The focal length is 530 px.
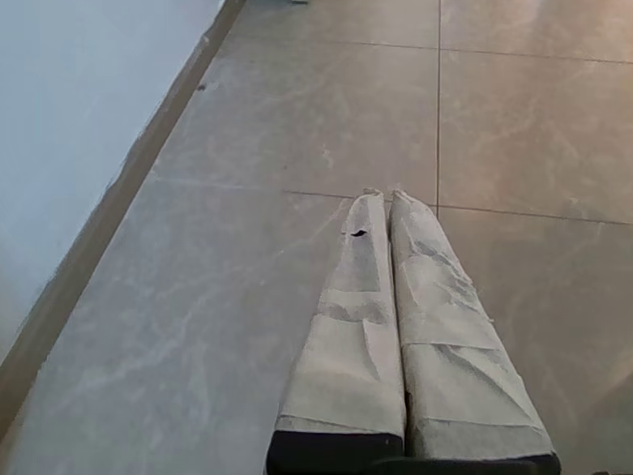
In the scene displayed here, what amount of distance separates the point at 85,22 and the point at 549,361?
0.945 meters

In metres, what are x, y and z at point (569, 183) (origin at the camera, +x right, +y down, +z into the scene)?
(0.539, -0.115, 1.101)

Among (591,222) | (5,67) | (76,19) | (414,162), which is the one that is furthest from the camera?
(414,162)

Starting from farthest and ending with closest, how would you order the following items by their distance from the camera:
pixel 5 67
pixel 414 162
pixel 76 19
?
1. pixel 414 162
2. pixel 76 19
3. pixel 5 67

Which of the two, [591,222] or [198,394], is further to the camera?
[591,222]

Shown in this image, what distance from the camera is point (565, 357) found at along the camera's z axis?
832 mm

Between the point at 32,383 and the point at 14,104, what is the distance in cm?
41.5

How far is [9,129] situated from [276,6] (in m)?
1.145

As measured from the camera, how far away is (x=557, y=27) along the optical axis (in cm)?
155.6

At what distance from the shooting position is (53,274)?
0.866 meters

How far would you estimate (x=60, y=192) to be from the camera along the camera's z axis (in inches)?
34.07

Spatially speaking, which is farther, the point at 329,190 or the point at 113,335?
the point at 329,190

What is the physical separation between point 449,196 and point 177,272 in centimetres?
56.0

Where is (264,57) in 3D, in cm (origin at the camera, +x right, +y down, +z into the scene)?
(-14.4, -49.9, 146.7)

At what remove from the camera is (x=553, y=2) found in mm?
1663

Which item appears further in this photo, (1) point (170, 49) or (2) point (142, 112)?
(1) point (170, 49)

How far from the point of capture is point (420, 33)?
5.059 feet

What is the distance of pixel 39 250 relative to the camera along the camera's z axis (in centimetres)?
82.8

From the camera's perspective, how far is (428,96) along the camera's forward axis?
132.5 centimetres

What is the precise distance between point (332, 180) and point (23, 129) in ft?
1.895

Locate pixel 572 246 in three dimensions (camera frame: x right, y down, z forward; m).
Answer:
(0.488, 0.018, 0.985)

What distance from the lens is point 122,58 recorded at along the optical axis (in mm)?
1022

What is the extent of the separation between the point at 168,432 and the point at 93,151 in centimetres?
50.6
